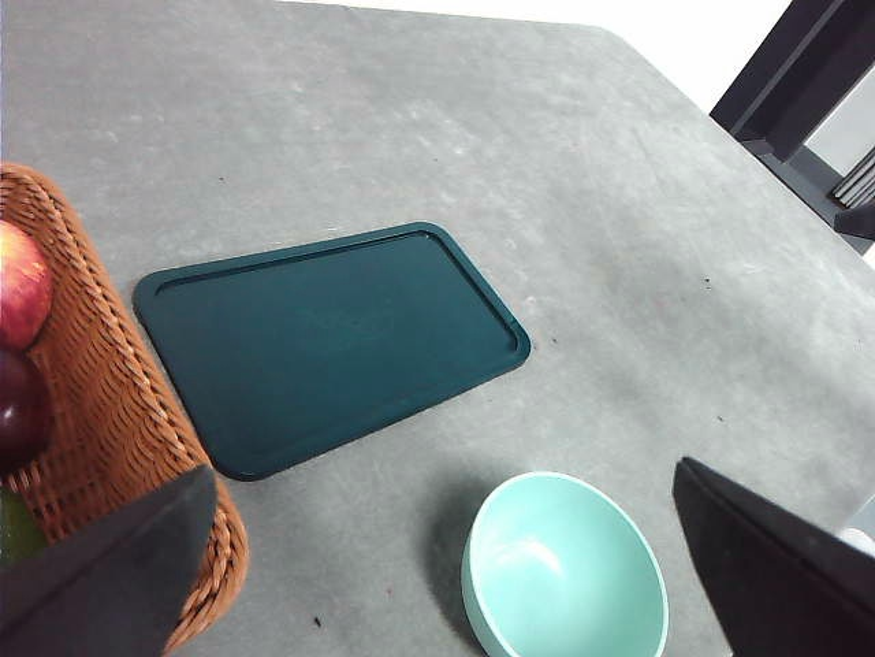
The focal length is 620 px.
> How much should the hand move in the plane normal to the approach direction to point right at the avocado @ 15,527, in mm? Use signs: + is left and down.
(183, 99)
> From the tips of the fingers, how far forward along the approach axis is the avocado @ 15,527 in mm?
111
